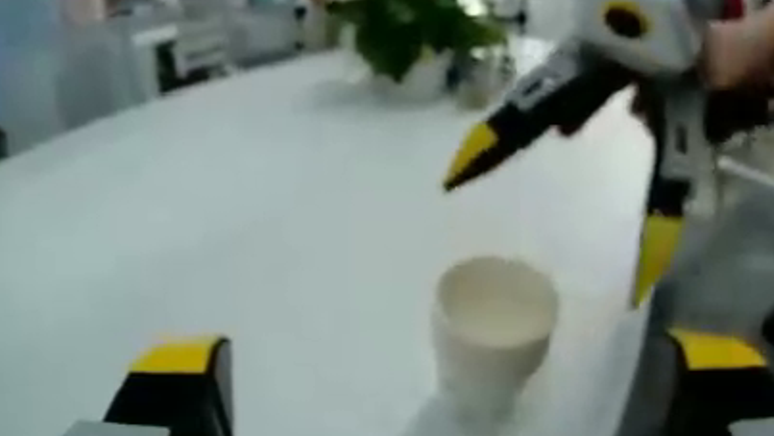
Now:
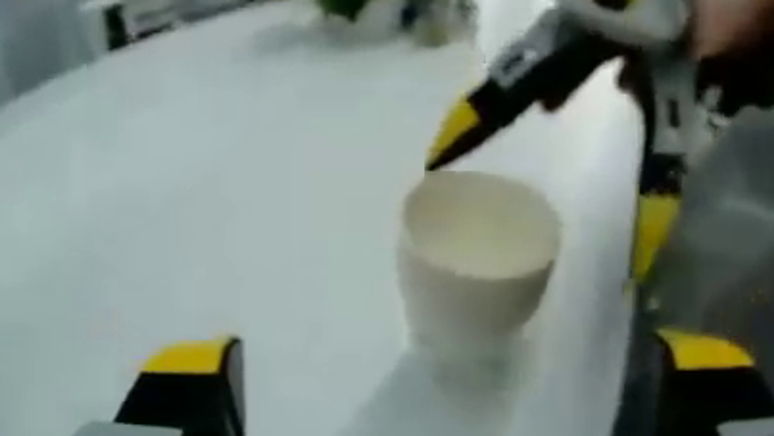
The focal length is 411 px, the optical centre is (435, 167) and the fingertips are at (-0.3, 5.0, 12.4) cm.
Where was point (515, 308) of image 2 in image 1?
[522, 367]
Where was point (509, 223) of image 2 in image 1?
[521, 302]
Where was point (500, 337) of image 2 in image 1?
[509, 389]
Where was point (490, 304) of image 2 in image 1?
[500, 364]
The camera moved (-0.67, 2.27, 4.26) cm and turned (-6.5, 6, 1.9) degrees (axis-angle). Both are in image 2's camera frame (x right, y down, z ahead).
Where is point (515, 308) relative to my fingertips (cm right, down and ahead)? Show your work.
Match in image 1: (522, 367)
Lens distortion: too large to triangulate
Depth ≈ 16.4 cm
Right of the camera ≈ 3.4 cm
Down from the camera ≈ 6.0 cm
Offset = (right, down, depth) − fingertips = (3.4, 6.0, 16.4) − (-0.3, 5.0, 12.4) = (3.7, 1.0, 4.0) cm
Between the fingers? no
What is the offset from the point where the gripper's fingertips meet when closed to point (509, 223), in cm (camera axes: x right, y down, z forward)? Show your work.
Match in image 1: (521, 302)
Lens distortion: too large to triangulate
Depth ≈ 18.3 cm
Right of the camera = (x − centre x) × depth / focal length = (509 − 435) × 18.3 / 411 = 3.3 cm
Down from the camera = (y − centre y) × depth / focal length = (223 − 167) × 18.3 / 411 = 2.5 cm
Offset = (right, down, depth) − fingertips = (3.3, 2.5, 18.3) − (-0.3, 5.0, 12.4) = (3.6, -2.5, 5.9) cm
Between the fingers? no
